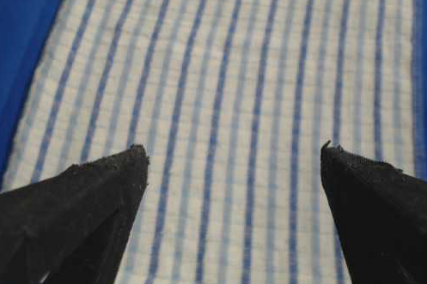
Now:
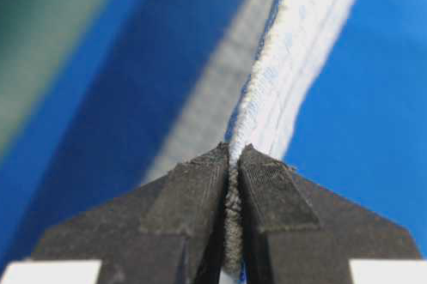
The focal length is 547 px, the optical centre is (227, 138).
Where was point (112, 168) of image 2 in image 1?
out of view
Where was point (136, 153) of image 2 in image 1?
out of view
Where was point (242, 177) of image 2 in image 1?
on the gripper
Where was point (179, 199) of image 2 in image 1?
on the gripper
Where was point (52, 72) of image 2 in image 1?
out of view
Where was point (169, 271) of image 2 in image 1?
on the gripper
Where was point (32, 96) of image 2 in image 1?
out of view
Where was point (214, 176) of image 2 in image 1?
on the gripper
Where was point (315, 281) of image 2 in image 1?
on the gripper
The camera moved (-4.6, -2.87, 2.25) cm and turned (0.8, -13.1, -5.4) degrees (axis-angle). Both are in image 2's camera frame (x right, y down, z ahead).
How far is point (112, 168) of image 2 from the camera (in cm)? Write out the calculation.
In image 1: out of view, so can't triangulate
Depth ≈ 37.0 cm
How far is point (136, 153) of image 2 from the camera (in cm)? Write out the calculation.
In image 1: out of view, so can't triangulate
Depth ≈ 37.6 cm
